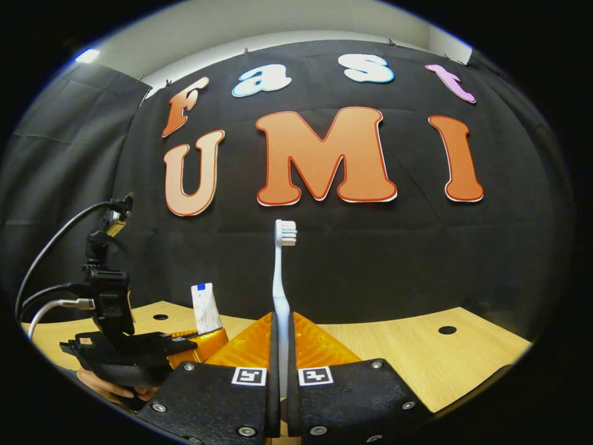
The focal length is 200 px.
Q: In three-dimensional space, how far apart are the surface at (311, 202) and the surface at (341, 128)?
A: 228 mm.
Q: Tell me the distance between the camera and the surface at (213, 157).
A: 522 mm.
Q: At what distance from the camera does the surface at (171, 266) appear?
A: 567 mm.
